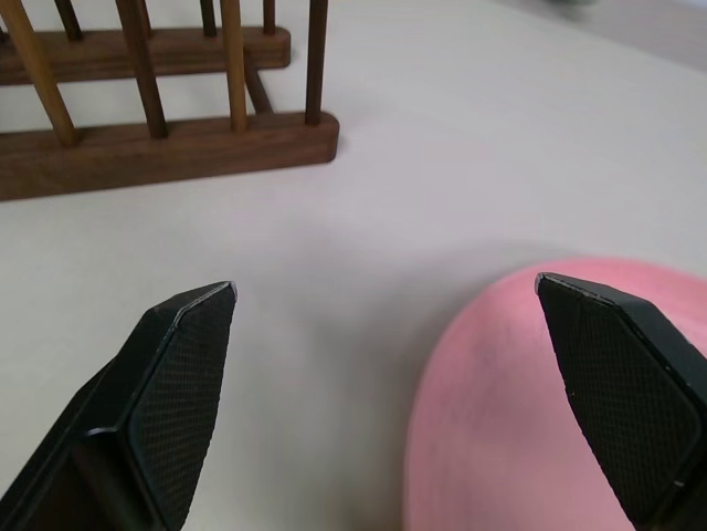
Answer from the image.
The vector from the plate at (x=497, y=409) to the point at (x=443, y=474) has a length of 3 cm.
The estimated depth of the point at (x=233, y=175) from the camera is 22 cm.
Out of the point at (x=73, y=149) and the plate at (x=497, y=409), closest to the camera is the plate at (x=497, y=409).
Behind the point at (x=384, y=479), at a greater camera distance, sits the point at (x=176, y=211), by 6 cm.
